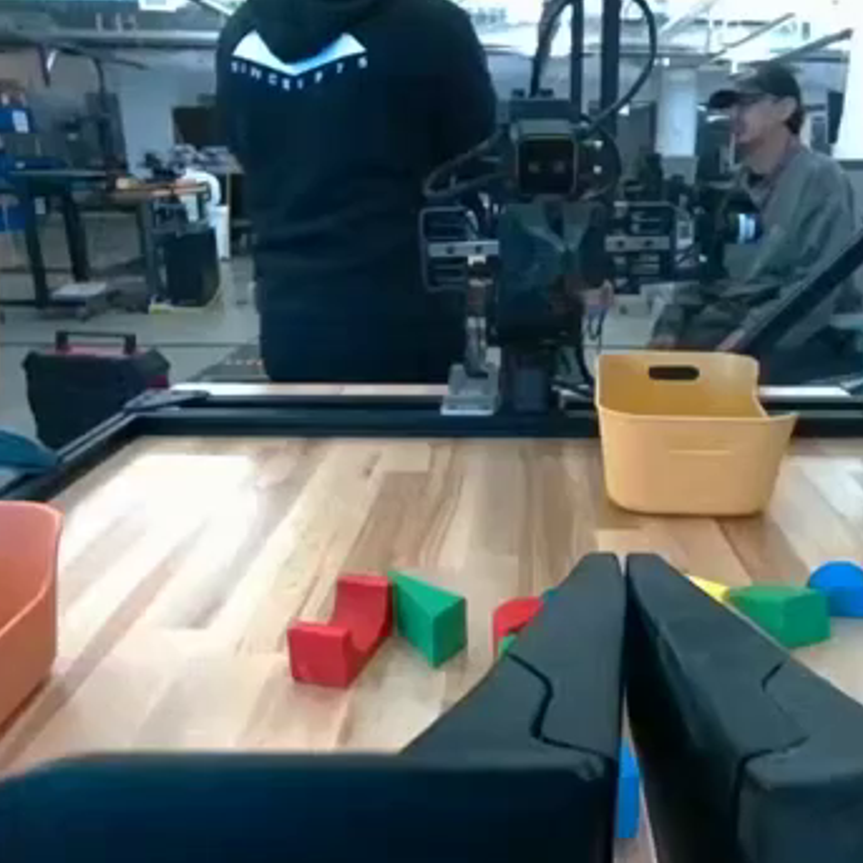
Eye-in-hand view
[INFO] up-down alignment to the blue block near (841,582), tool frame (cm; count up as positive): -17.4
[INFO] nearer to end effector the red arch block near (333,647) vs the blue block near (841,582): red arch block
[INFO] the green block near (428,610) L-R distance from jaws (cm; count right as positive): -7.4
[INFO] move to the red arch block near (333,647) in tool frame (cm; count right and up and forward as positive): (-11.6, -16.5, 23.7)
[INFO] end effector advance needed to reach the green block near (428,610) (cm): 26.4
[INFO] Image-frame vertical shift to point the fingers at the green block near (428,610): down
